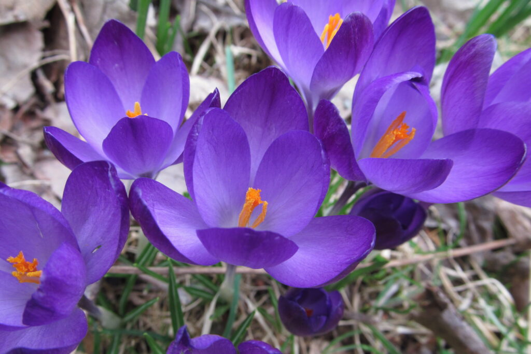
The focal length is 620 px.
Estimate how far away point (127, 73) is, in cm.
20.6
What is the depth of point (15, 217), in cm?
17.1
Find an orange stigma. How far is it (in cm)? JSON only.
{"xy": [393, 138], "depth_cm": 19.5}
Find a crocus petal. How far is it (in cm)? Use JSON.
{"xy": [97, 215], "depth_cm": 17.0}
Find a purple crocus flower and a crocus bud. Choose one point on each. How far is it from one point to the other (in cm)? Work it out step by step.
Purple crocus flower: at (255, 193), depth ≈ 17.8 cm
Crocus bud: at (391, 217), depth ≈ 19.6 cm
Offset across the image ≈ 4.4 cm
Depth offset = 19.6 - 17.8 = 1.8 cm
Straight-line distance = sqrt(offset across the image^2 + depth offset^2) = sqrt(4.4^2 + 1.8^2) = 4.8 cm
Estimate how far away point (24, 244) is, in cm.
17.6
